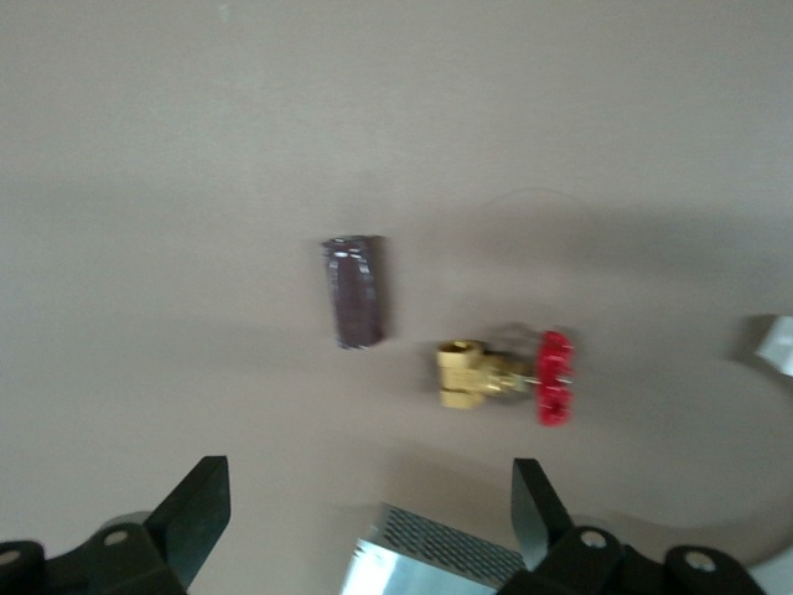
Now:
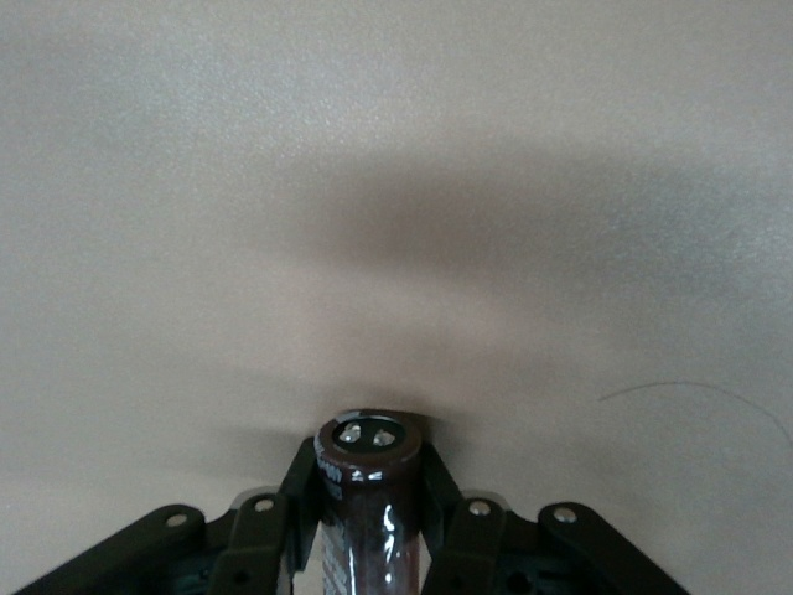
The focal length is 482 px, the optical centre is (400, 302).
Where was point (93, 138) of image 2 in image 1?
[212, 114]
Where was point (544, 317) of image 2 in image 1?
[444, 166]
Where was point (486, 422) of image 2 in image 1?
[425, 231]
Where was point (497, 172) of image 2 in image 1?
[405, 94]
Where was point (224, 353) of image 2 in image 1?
[285, 216]
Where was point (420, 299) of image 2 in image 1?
[379, 167]
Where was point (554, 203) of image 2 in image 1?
[436, 105]
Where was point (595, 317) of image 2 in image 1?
[470, 161]
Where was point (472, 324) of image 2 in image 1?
[408, 176]
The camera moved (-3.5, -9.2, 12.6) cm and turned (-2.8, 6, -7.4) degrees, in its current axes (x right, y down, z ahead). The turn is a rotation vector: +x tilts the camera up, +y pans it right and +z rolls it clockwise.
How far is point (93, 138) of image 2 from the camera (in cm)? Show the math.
Same point in image 1: (212, 114)
Lens distortion: small
Without the rotation = (212, 114) rotated by (2.8, -6, 7.4) degrees = (176, 49)
Parallax in y = 49 - 138 = -89 px
Pixels from centre = 49 - 302 = -253 px
Depth = (focal length · move down - pixels from centre · move ahead) / parallax = (482 · (-9.2) - (-253) · 12.6) / (-89) = (-4434.4 - (-3187.8)) / (-89) = -1246.6 / (-89) = 14.0 cm
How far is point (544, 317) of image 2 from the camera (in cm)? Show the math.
Same point in image 1: (444, 166)
Lens distortion: small
Without the rotation = (444, 166) rotated by (2.8, -6, 7.4) degrees = (413, 145)
Parallax in y = 145 - 317 = -172 px
Pixels from centre = 145 - 302 = -157 px
Depth = (focal length · move down - pixels from centre · move ahead) / parallax = (482 · (-9.2) - (-157) · 12.6) / (-172) = (-4434.4 - (-1978.2)) / (-172) = -2456.2 / (-172) = 14.3 cm
